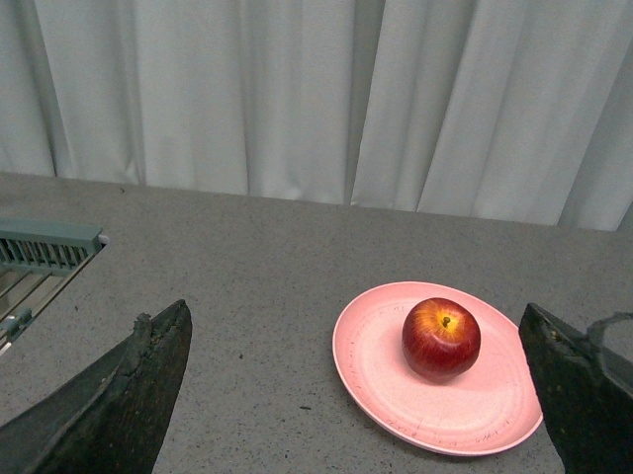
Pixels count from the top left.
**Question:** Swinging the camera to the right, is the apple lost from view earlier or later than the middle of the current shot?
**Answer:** later

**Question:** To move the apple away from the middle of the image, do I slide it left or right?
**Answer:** right

